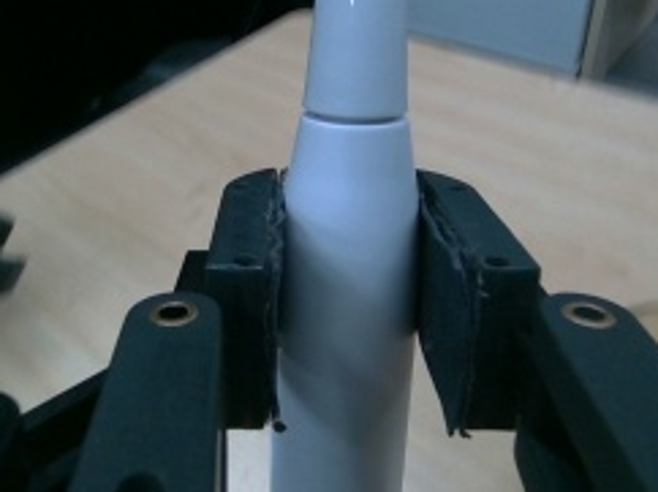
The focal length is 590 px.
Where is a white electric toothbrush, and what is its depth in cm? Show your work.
Location: (352, 188)
Opposite edges: (286, 179), (414, 185)
Size in the image = sqrt((414 - 286)^2 + (185 - 179)^2) = 128 px
Physical size: about 2.0 cm
Distance = focal length * physical size / size in the image = 590 * 2.0 / 128 = 9.2 cm
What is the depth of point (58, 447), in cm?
6.5
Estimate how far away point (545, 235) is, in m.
0.36
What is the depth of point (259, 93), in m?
0.53
